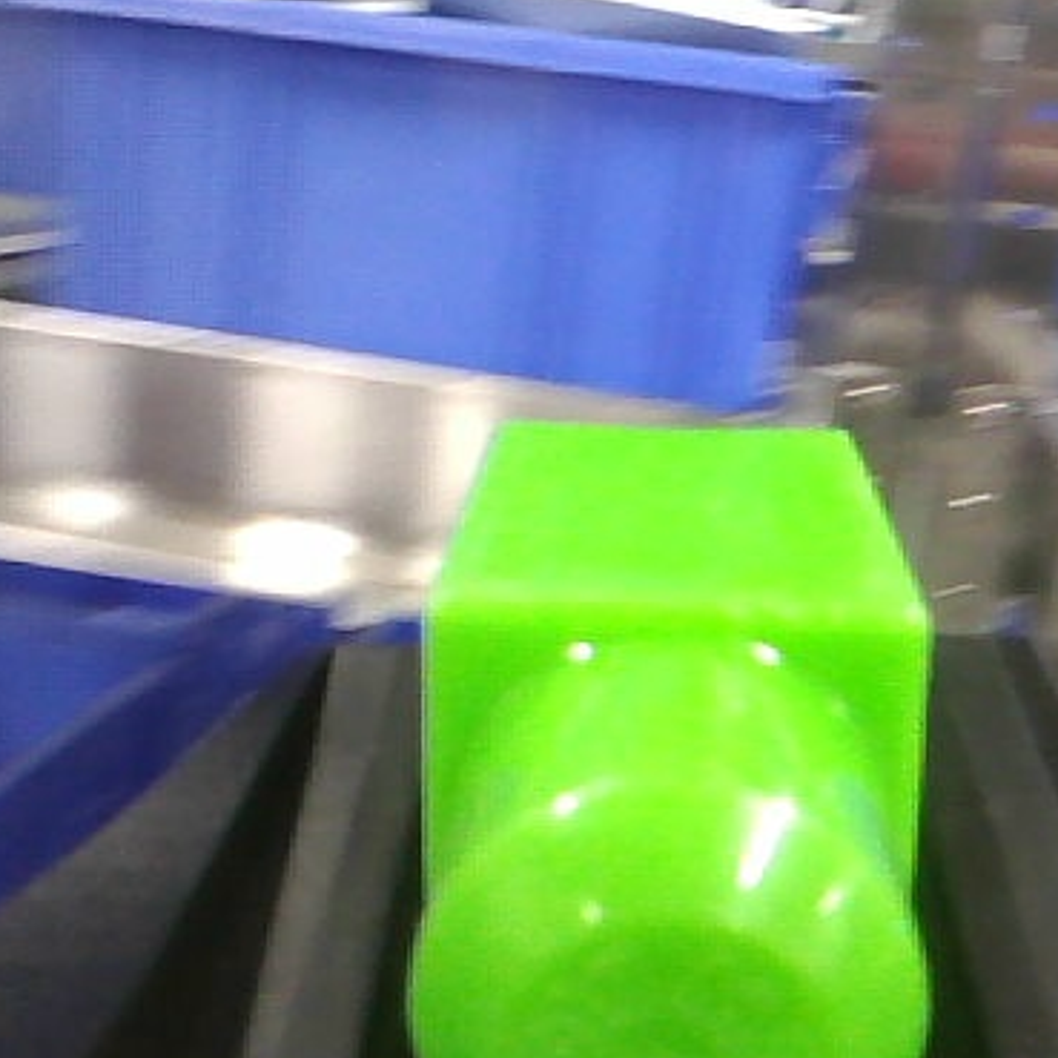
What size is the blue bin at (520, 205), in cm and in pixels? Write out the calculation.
Actual size: about 34.1 cm
Edge pixels: (53, 150), (807, 239)
Apparent size = sqrt((807 - 53)^2 + (239 - 150)^2) = 759 px
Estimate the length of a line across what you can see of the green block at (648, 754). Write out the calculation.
Actual size: about 3.2 cm
Edge pixels: (425, 754), (924, 754)
Apparent size = 924 - 425 = 499 px
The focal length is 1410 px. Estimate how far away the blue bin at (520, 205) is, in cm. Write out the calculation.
Distance from the camera = focal length * actual size / apparent size = 1410 * 34.1 / 759 = 63.3 cm
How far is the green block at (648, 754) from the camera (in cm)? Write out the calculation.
Distance from the camera = focal length * actual size / apparent size = 1410 * 3.2 / 499 = 9.0 cm
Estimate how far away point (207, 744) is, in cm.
9.9
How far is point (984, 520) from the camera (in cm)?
63.3
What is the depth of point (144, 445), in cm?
61.2
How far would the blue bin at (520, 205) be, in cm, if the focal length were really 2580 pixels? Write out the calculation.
Distance from the camera = focal length * actual size / apparent size = 2580 * 34.1 / 759 = 115.9 cm
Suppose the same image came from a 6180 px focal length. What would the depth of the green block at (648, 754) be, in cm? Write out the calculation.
Distance from the camera = focal length * actual size / apparent size = 6180 * 3.2 / 499 = 39.6 cm
